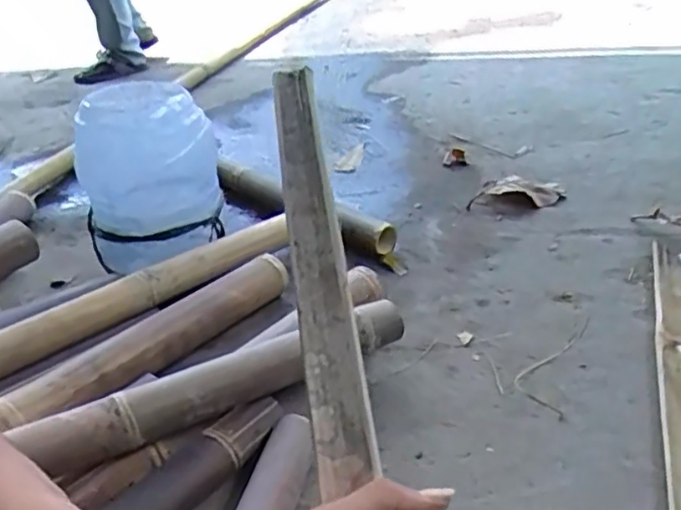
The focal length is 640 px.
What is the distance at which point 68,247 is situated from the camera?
1.418 metres

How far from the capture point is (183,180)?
1237 mm

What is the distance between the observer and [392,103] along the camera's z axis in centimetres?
203.3

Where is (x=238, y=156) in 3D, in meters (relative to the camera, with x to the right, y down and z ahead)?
(-0.299, -0.289, 1.871)

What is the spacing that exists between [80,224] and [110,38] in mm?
1465

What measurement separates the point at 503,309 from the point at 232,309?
0.448 metres

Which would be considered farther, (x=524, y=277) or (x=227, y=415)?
(x=524, y=277)

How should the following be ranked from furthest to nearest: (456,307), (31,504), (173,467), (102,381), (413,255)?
1. (413,255)
2. (456,307)
3. (102,381)
4. (173,467)
5. (31,504)

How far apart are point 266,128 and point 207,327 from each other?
1.021 metres

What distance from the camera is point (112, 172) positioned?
3.581 ft

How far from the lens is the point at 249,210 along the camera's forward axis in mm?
1481

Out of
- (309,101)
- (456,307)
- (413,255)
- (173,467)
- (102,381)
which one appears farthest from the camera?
(413,255)

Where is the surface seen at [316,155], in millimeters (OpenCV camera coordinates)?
(-16, -68, 430)

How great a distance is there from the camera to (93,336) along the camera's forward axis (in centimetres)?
94.6

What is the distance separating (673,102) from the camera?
183.8 centimetres

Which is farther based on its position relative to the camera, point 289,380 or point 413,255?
point 413,255

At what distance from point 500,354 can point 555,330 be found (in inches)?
4.42

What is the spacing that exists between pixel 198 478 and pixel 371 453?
544 millimetres

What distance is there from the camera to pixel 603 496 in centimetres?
73.5

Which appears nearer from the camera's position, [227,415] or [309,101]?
[309,101]

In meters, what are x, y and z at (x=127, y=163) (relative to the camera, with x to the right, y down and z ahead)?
(-0.367, -0.158, 1.097)

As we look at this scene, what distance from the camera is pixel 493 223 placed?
131.9cm

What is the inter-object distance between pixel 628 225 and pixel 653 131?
0.477 m
